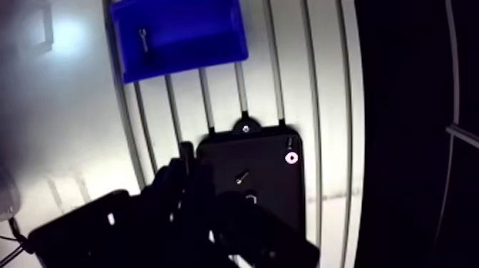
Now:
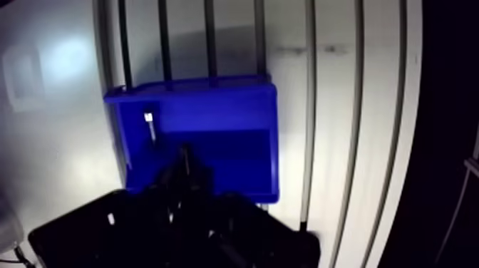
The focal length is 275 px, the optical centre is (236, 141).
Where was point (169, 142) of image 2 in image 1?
[158, 51]
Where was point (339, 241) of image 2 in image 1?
[319, 134]
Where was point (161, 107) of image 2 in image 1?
[152, 25]
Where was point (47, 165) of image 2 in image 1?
[49, 103]
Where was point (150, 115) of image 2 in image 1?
[143, 30]
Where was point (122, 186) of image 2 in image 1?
[117, 102]
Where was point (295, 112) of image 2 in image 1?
[256, 12]
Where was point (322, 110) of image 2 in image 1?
[277, 9]
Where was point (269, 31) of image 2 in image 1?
out of view
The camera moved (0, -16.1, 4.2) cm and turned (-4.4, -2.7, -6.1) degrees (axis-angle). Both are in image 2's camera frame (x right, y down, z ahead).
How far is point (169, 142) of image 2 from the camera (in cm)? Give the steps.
In image 1: (158, 51)
Lens distortion: too large to triangulate
Depth by eye ~ 30.2 cm
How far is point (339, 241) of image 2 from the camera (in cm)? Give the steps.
In image 1: (319, 134)
Lens distortion: too large to triangulate
Depth by eye ~ 33.4 cm
